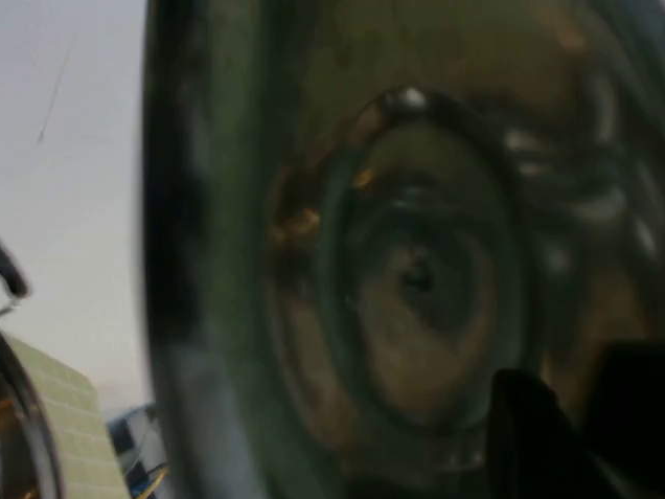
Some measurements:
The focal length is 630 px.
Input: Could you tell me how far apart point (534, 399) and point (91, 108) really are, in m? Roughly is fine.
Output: ~0.55 metres
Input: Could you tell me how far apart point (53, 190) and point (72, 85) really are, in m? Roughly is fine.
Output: ~0.12 metres
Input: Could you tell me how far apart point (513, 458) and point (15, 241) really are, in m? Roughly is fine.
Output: ~0.66 metres
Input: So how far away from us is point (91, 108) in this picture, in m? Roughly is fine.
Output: ~0.56 metres
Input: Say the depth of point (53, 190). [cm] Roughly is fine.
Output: ~62 centimetres
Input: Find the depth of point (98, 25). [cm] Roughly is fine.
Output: ~51 centimetres
